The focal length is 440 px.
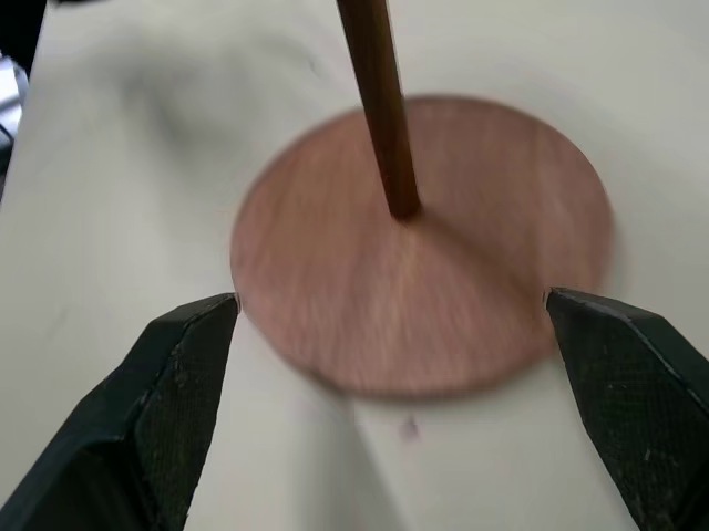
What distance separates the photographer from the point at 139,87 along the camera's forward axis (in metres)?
0.297

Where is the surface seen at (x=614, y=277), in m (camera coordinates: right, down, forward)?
(0.093, 0.004, 0.152)

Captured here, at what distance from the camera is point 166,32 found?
1.123 ft

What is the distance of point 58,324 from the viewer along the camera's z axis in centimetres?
18.4

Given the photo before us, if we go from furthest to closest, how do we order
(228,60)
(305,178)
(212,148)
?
1. (228,60)
2. (212,148)
3. (305,178)

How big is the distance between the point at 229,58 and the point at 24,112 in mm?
155

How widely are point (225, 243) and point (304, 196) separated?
42 millimetres

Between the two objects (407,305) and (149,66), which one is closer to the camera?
(407,305)

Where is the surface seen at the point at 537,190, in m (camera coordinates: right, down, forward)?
(0.071, -0.029, 0.164)

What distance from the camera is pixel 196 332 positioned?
0.075 m

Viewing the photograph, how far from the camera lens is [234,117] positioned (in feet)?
0.832

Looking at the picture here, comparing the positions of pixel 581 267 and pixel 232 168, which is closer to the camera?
pixel 581 267

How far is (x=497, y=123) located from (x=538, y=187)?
0.133 ft

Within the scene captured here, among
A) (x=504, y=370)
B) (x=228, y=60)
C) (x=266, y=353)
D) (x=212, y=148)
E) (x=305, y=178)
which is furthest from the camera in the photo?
(x=228, y=60)

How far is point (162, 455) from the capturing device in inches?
2.46

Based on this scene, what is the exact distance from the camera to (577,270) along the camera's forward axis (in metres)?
0.143

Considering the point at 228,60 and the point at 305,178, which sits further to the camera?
the point at 228,60

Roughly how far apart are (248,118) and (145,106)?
83 mm

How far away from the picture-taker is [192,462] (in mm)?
72

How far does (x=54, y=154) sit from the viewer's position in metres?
0.269

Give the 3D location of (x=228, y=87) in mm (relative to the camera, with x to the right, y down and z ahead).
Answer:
(-76, -113, 275)

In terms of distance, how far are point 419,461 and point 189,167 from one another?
7.31 inches

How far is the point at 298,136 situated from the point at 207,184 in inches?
2.10
